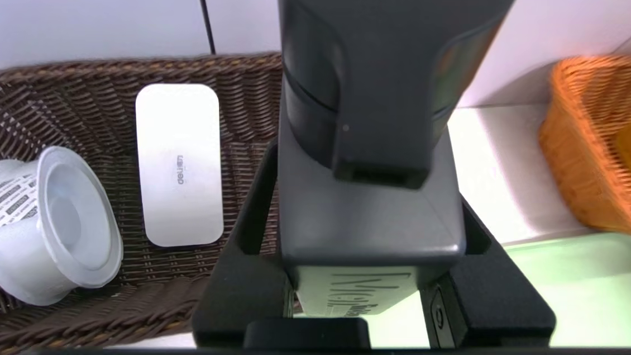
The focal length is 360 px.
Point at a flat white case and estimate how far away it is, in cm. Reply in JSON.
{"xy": [180, 165], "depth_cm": 28.1}
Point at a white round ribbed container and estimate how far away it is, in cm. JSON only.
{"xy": [43, 227], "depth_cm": 22.1}
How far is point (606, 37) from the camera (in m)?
0.356
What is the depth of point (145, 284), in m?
0.299
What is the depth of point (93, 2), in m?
0.235
